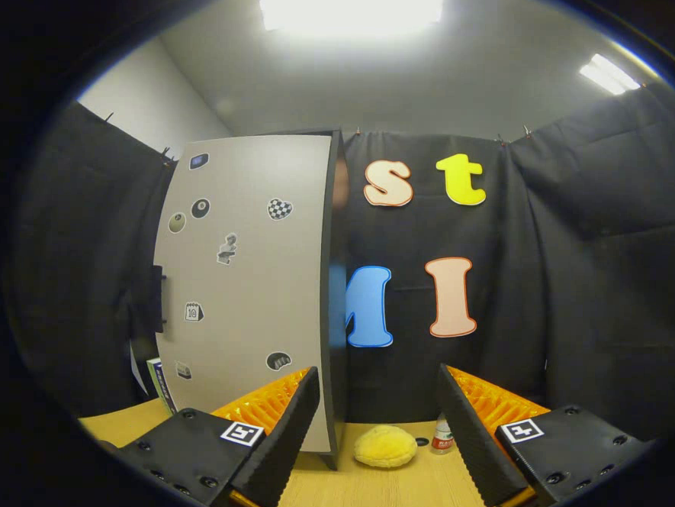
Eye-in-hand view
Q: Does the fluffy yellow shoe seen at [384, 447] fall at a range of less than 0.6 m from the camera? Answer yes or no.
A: yes
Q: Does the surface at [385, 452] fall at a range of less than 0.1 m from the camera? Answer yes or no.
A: no
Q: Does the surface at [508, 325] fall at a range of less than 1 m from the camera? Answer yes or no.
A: yes
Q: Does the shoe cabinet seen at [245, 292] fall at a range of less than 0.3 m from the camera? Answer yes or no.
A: no
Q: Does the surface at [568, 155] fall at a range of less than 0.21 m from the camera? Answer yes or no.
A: no
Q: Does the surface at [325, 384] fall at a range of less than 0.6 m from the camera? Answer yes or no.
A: yes
